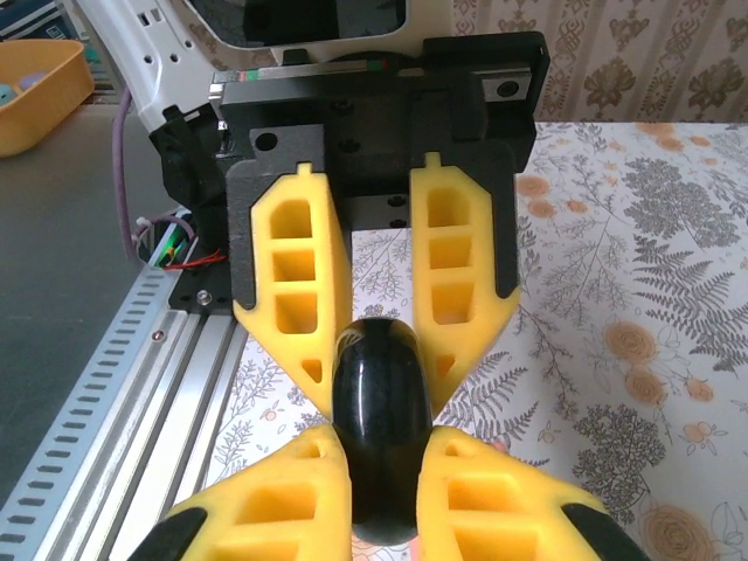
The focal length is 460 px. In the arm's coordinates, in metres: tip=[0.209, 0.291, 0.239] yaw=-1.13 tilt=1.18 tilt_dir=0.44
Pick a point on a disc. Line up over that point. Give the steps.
Disc: pixel (376, 421)
Where the gripper would land: (383, 454)
Offset right in the image ~ -0.001 m
Offset up in the image ~ 0.000 m
Image right, in the arm's axes = (cos(yaw), sin(yaw)) = (cos(-1.13), sin(-1.13)) = (0.427, -0.904)
Image up, in the arm's axes = (-sin(yaw), cos(yaw)) = (0.904, 0.427)
Move = offset right * image right + offset up * image up = -0.001 * (0.427, -0.904) + 0.000 * (0.904, 0.427) = (0.000, 0.001) m
New position = tip + move = (0.209, 0.291) + (0.000, 0.001) = (0.209, 0.292) m
Length of the move = sqrt(0.000**2 + 0.001**2) = 0.001 m
Already lined up (within 0.02 m)? 0.001 < 0.02, so yes
